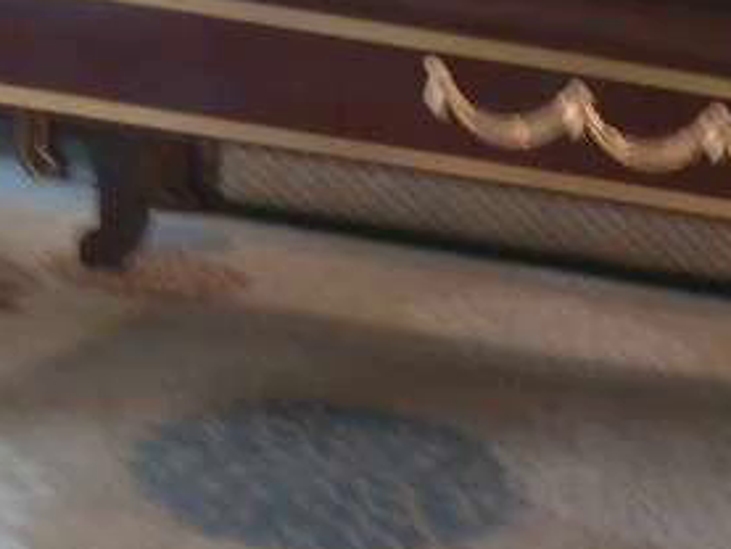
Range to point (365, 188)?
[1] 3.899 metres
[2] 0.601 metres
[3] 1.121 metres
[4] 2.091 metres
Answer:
[4] 2.091 metres
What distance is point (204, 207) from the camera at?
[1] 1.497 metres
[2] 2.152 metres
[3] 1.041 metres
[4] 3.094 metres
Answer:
[2] 2.152 metres
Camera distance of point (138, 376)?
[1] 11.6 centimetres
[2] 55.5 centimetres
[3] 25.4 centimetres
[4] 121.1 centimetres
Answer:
[4] 121.1 centimetres
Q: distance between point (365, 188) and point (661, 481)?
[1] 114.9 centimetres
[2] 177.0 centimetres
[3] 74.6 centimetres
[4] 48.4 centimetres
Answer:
[1] 114.9 centimetres
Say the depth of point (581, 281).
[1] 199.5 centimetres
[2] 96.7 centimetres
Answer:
[1] 199.5 centimetres
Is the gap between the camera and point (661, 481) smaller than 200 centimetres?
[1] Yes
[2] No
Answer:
[1] Yes
